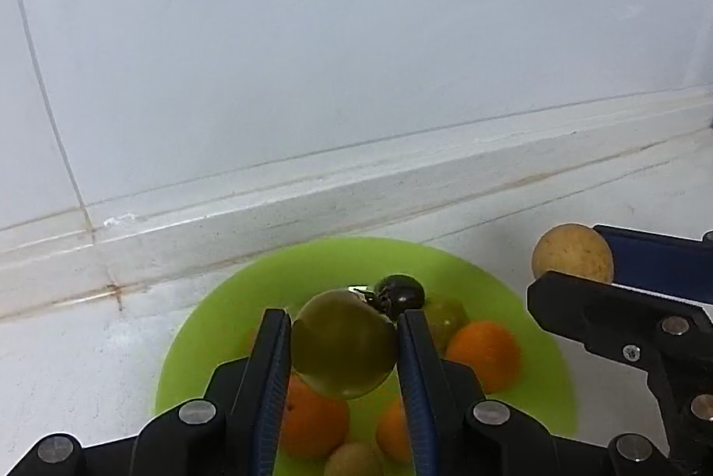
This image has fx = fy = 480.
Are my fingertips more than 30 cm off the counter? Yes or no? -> No
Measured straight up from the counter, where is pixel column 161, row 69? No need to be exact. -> 14 cm
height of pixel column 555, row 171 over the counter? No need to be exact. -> 0 cm
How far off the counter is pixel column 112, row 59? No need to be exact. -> 15 cm
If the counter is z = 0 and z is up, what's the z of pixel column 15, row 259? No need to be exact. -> 4 cm
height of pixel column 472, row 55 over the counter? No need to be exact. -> 12 cm
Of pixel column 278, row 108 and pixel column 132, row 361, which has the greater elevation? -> Pixel column 278, row 108
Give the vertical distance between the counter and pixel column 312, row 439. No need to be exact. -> 3 cm
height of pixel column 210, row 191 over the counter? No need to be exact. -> 5 cm
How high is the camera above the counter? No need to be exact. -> 24 cm
